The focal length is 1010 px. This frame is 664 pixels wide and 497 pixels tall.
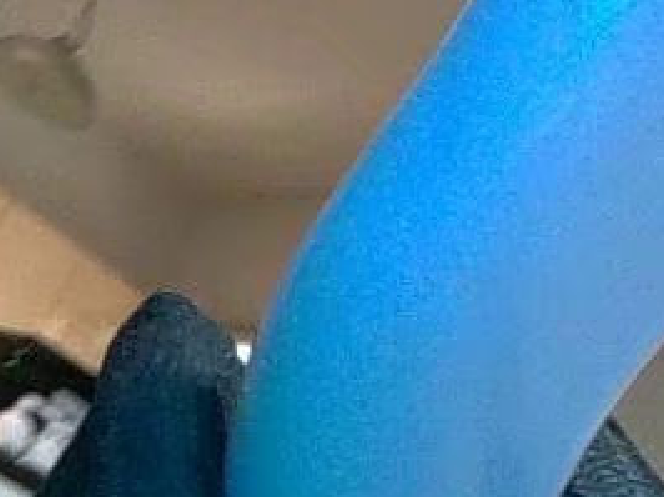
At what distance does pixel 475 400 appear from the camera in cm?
6.1

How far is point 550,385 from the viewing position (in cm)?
6.3

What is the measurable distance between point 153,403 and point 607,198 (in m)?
0.03

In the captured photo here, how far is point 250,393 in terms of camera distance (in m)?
0.07

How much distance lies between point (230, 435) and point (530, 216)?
0.03 m

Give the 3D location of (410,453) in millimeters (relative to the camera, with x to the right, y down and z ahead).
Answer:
(5, 12, 61)

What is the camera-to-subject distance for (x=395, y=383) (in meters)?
0.06

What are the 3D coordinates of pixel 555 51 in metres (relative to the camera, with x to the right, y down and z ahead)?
(0.013, -0.012, 0.062)

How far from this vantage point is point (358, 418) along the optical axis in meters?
0.06

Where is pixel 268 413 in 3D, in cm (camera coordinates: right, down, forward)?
(-0.4, 1.1, 6.5)

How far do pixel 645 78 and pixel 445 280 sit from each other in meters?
0.02

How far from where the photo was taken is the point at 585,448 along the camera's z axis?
2.64 inches

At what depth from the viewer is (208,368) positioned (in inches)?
3.12

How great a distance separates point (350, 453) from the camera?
0.06 m

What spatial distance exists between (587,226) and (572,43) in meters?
0.01

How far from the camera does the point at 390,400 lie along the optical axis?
2.41 inches
